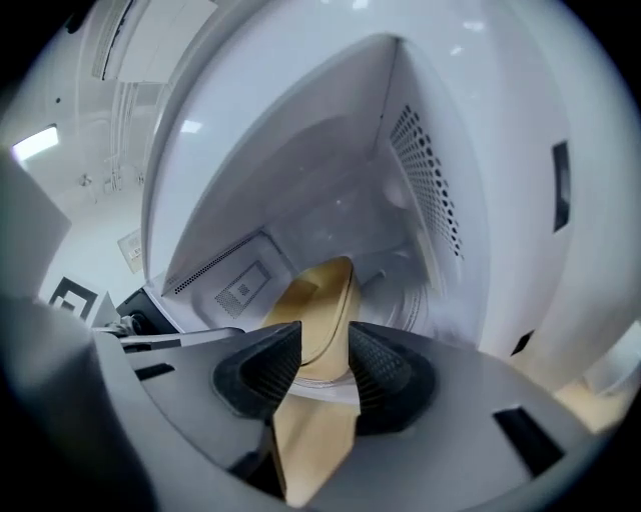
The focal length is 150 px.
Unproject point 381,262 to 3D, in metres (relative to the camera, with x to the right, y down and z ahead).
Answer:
(0.124, 0.020, 0.304)

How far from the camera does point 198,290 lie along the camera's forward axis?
205mm

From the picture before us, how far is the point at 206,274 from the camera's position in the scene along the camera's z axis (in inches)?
8.72

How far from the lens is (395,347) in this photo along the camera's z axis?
2.43 inches

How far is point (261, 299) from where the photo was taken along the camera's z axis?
324mm

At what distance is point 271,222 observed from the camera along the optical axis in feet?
1.210

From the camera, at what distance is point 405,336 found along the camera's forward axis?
0.233 feet

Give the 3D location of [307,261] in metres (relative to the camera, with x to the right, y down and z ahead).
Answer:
(-0.038, 0.024, 0.410)

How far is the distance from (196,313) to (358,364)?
0.800 feet

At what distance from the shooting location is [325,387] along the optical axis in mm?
146

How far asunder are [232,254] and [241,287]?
72mm

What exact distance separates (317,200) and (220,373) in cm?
33.1

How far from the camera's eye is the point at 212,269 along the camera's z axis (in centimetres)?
23.5

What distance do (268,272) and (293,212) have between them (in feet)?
0.531

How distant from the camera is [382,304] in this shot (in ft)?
0.698

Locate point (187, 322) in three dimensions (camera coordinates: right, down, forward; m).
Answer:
(-0.195, 0.102, 0.166)
